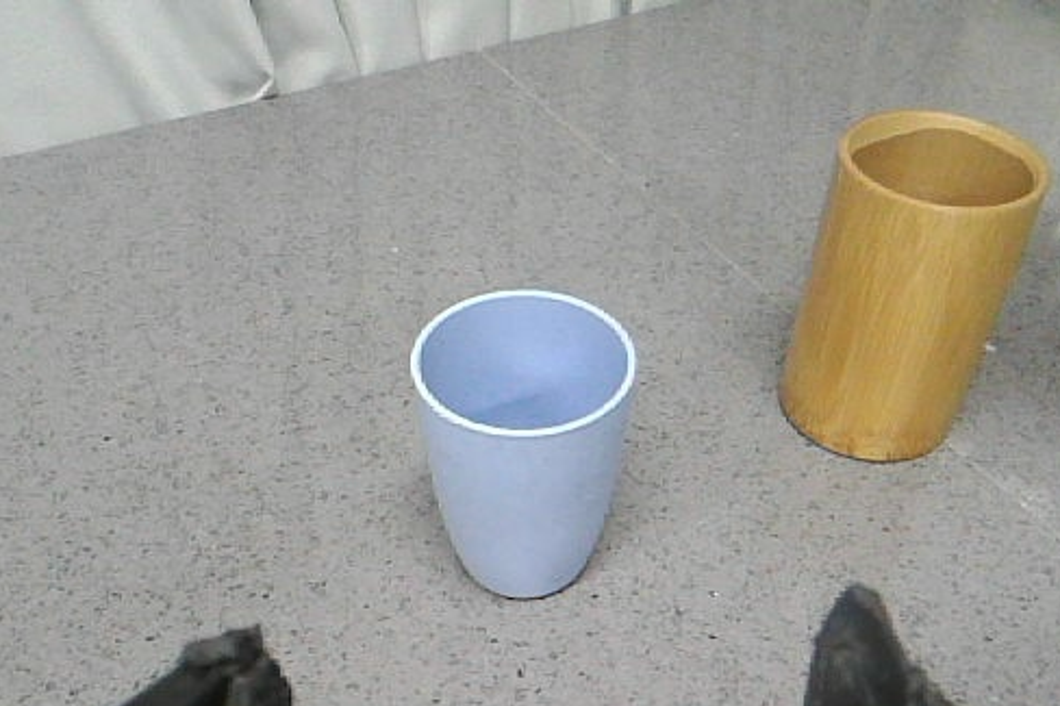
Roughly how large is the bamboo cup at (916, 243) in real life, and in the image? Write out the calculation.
True span ≈ 14.9 cm
Edges: (847, 452), (959, 116)
Span in pixels = √((959 - 847)² + (452 - 116)²) = 354 px
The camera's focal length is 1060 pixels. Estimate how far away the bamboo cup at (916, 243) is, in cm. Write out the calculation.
Distance = focal length × true span / span in pixels = 1060 × 14.9 / 354 = 44.6 cm
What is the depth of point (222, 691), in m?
0.097
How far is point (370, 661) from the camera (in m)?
0.406
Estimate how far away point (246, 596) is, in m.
0.427
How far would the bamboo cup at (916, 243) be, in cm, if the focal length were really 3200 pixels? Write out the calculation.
Distance = focal length × true span / span in pixels = 3200 × 14.9 / 354 = 134.7 cm
